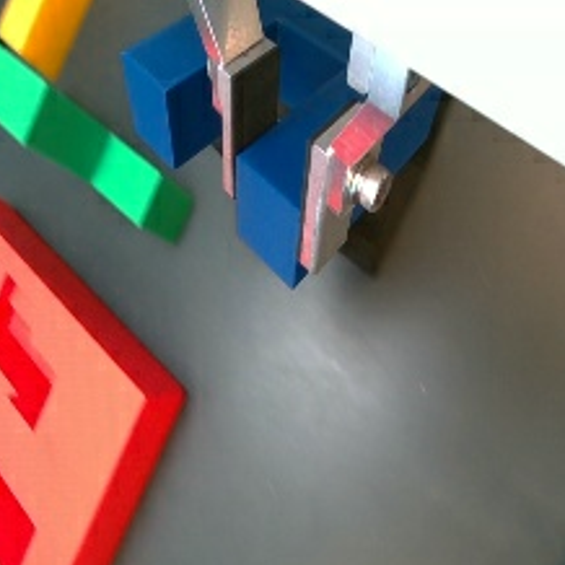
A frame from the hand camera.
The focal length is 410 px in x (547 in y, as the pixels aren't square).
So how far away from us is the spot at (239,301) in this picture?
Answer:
roughly 0.29 meters
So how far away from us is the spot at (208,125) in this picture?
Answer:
roughly 0.19 meters
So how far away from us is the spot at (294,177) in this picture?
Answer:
roughly 0.15 meters
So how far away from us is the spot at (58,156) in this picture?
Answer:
roughly 0.25 meters
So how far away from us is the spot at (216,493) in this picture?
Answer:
roughly 0.27 meters
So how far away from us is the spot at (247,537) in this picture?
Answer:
roughly 0.27 meters
